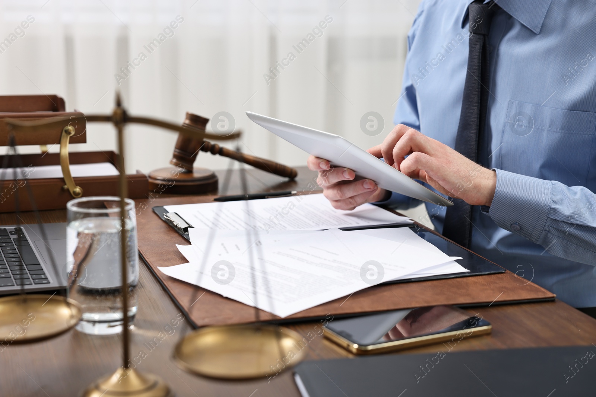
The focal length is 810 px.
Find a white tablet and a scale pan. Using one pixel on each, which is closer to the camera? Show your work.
White tablet: pixel (348, 158), depth ≈ 90.9 cm
Scale pan: pixel (240, 351), depth ≈ 52.7 cm
Comparison: 52.7 < 90.9
Answer: scale pan
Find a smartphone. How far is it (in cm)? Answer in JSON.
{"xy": [404, 328], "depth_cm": 66.7}
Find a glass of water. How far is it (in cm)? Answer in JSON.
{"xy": [101, 262], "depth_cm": 64.3}
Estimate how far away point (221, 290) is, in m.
0.721
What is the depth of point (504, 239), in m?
1.034
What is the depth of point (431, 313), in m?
0.695
